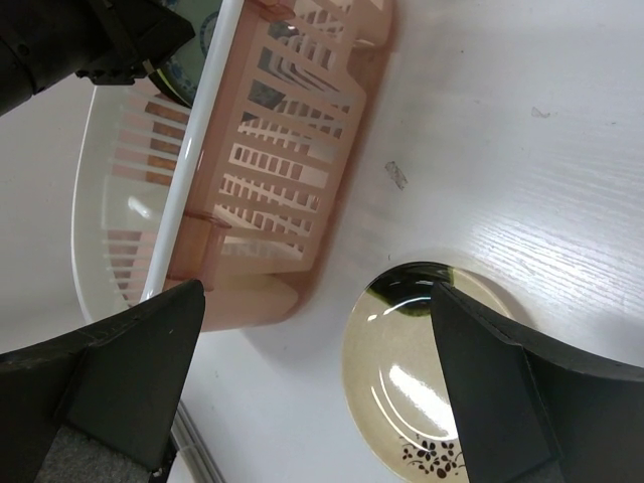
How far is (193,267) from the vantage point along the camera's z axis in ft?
0.828

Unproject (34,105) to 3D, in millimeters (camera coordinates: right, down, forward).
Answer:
(-466, -210, 614)

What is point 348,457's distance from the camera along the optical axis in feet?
1.068

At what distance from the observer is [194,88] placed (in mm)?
369

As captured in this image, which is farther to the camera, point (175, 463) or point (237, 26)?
point (175, 463)

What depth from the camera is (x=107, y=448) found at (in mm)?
86

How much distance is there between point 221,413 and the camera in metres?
0.472

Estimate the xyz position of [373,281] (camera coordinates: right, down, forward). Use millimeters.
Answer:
(34, 33, 310)

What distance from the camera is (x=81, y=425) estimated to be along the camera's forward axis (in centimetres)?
7.7

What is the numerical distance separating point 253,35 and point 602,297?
0.253 meters

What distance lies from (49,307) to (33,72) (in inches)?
25.01

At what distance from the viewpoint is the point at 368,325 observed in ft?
1.036

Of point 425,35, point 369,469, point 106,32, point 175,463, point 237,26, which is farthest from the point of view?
point 175,463

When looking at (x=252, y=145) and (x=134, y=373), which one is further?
(x=252, y=145)

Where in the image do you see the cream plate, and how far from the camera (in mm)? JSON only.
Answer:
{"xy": [403, 382], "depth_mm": 293}

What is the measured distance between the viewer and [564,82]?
0.246m

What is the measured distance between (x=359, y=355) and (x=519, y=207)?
0.163 metres

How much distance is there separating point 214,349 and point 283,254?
0.240 metres
